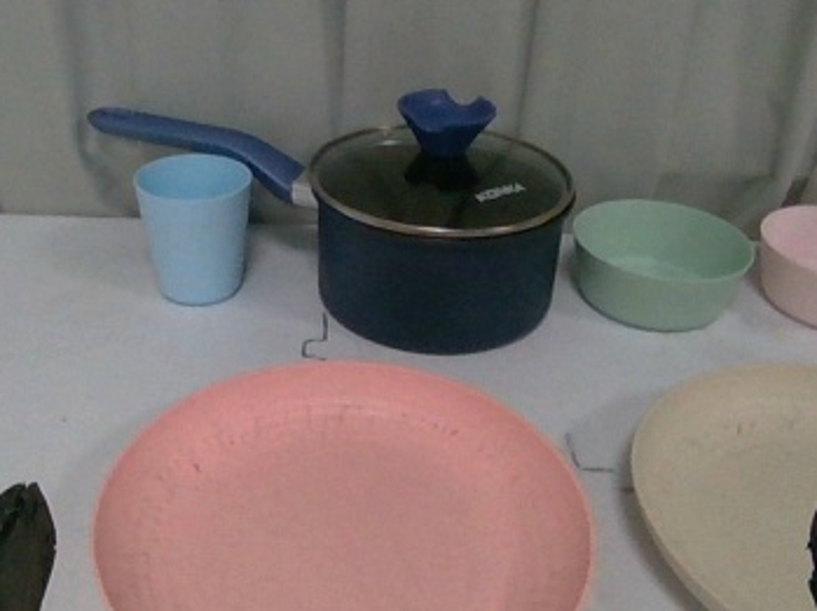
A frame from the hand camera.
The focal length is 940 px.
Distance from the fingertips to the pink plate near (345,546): 13.8 in.
